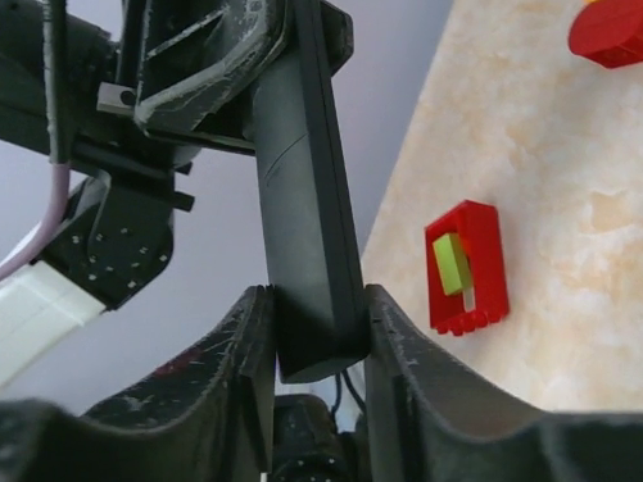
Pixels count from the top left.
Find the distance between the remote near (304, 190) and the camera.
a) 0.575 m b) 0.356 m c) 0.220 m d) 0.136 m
d
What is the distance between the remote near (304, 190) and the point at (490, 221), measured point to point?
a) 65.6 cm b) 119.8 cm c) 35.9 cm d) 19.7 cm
c
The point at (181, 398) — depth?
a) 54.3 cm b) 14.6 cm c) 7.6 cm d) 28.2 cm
c
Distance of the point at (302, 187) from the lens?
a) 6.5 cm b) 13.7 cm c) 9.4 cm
b
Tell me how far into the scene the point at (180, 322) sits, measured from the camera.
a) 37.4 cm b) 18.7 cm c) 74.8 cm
c
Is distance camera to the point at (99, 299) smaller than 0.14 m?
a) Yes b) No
b
